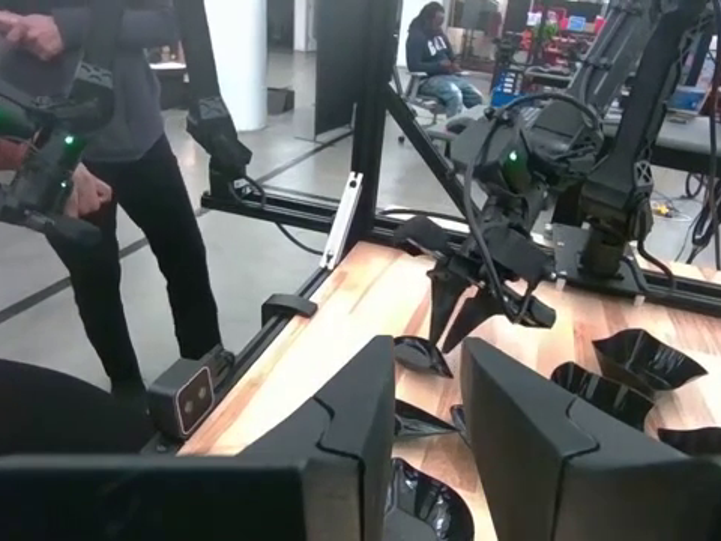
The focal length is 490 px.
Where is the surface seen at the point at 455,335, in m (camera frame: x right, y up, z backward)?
(0.098, -0.067, -0.496)

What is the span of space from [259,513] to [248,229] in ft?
8.439

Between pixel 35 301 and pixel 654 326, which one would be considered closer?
pixel 654 326

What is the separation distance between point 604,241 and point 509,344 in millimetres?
221

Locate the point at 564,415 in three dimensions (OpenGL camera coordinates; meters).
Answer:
(0.029, -0.021, -0.068)

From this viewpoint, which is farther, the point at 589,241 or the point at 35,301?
the point at 35,301

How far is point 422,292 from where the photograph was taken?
25.86 inches

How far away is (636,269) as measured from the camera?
68.6 cm

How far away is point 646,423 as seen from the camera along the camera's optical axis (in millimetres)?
463

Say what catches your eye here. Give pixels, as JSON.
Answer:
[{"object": "person", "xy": [126, 151]}]

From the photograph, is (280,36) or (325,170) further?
(280,36)

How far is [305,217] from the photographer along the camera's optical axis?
30.74 inches

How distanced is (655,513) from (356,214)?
2.312 feet

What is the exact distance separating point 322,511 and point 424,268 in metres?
0.689

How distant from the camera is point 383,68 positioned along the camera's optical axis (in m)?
0.600

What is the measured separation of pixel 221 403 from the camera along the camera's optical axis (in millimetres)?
450

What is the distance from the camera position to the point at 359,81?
2.018ft

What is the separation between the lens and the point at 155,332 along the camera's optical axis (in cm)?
176.8
